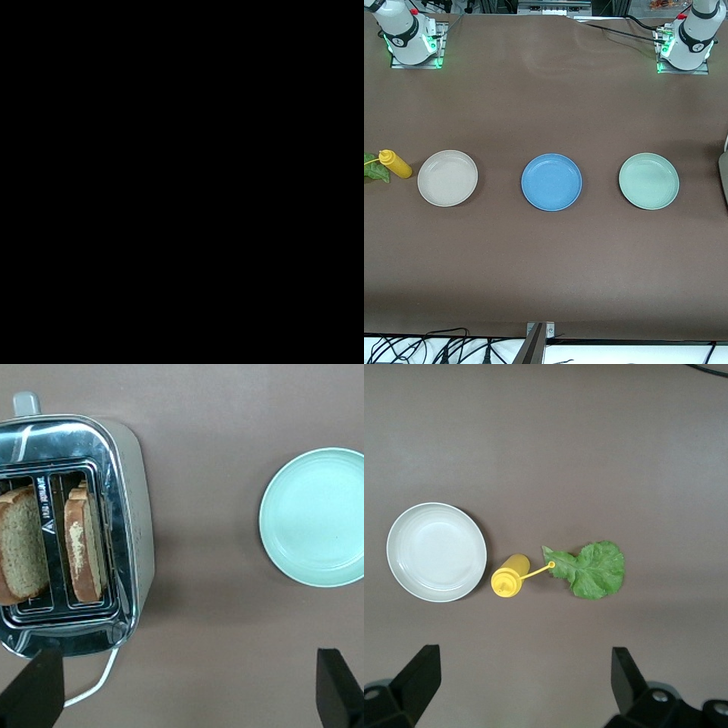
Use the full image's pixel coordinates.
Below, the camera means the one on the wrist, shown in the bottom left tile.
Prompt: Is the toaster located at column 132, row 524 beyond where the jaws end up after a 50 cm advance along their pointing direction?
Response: no

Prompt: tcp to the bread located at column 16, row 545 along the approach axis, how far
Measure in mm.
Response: about 242 mm

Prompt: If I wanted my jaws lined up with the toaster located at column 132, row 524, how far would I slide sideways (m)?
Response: left: 0.081 m

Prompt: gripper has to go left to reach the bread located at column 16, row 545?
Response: yes

